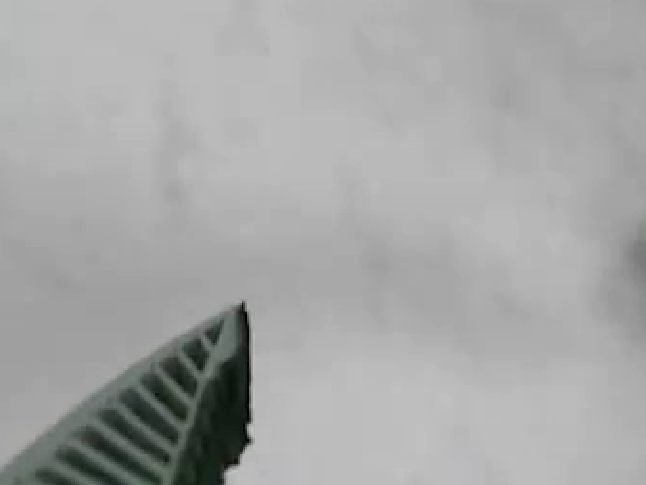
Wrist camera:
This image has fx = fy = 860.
Question: What depth would a depth sensor at the camera report for the surface at (209, 202), in cm? Number only.
Answer: 18.4

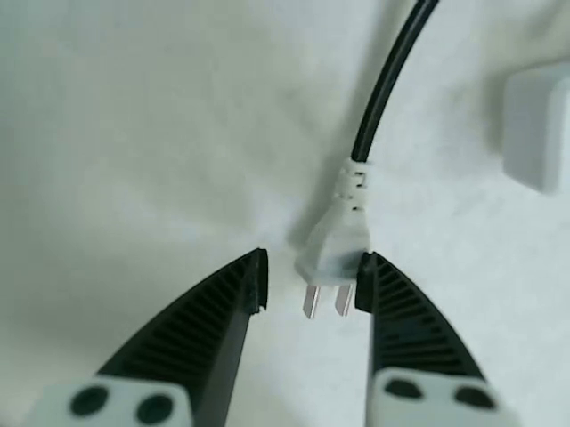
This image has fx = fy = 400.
Question: What depth would a depth sensor at the camera report for the surface at (85, 236), in cm? Number only.
Answer: 13.1

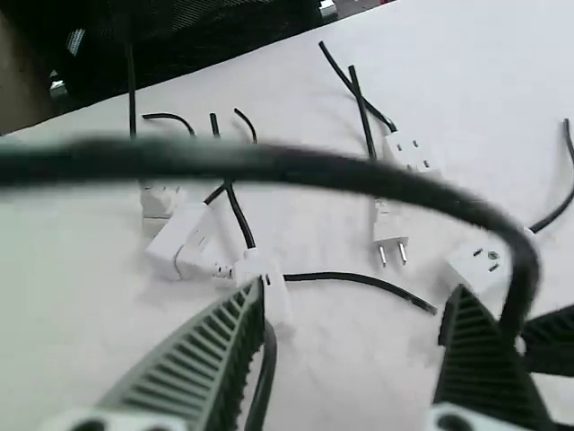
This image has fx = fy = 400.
Question: What depth would a depth sensor at the camera report for the surface at (385, 25), in cm? Number only.
Answer: 43.4

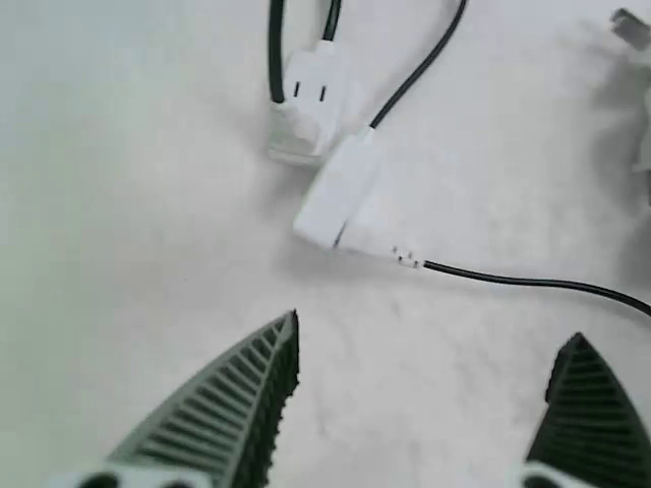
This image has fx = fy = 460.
Question: What depth would a depth sensor at the camera report for the surface at (631, 320), in cm? Number only.
Answer: 20.1

